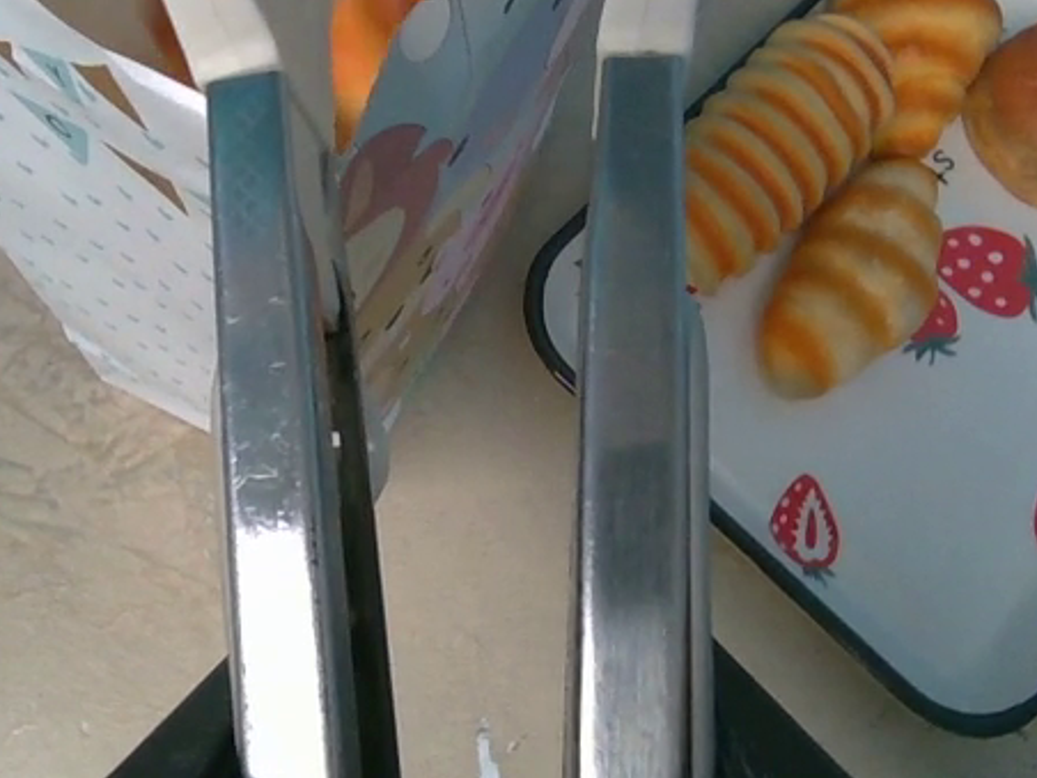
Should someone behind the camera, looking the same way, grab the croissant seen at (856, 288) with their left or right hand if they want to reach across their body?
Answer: left
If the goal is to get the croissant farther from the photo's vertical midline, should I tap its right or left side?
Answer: left
